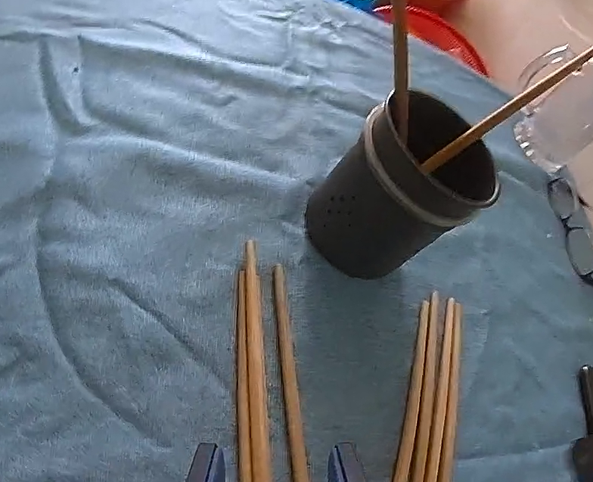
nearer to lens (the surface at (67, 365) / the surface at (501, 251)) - the surface at (67, 365)
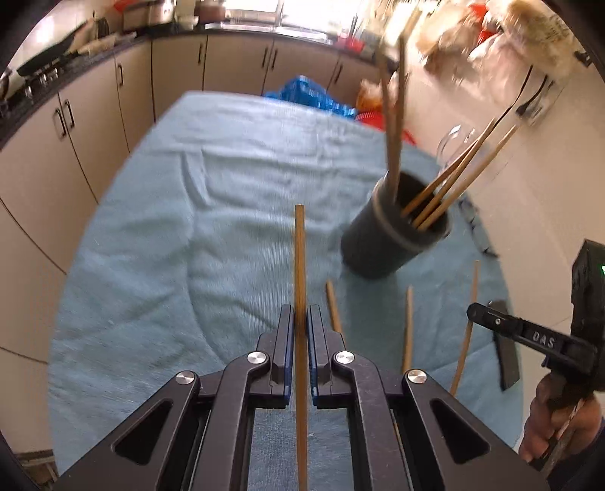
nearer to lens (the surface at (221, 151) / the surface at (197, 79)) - the surface at (221, 151)
